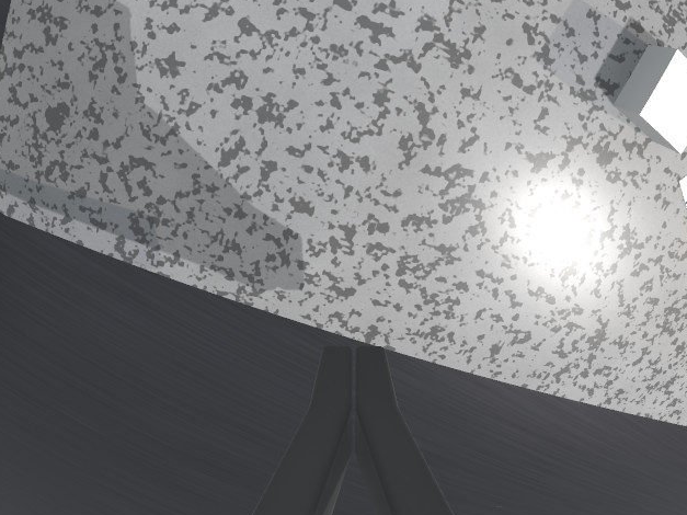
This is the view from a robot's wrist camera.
Judging from the image, how far is pixel column 617, row 299 from the block at column 665, row 96?
Answer: Around 0.086 m.
From where this photo was taken, how far away is the block at column 665, row 96?
Answer: I'd estimate 0.117 m.
Work out how far pixel column 604, row 405 is from the camera's viewpoint.
Answer: Close to 0.197 m.
